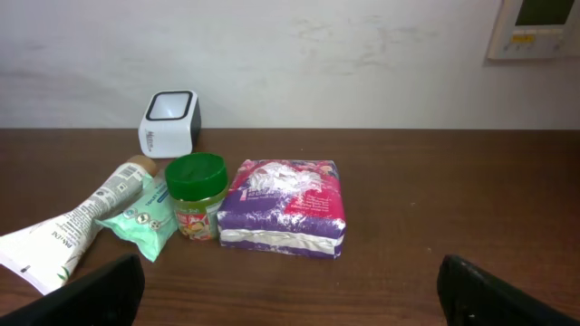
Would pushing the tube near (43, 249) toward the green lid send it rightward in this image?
yes
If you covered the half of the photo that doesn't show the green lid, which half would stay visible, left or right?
left
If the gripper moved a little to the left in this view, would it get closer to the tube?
yes
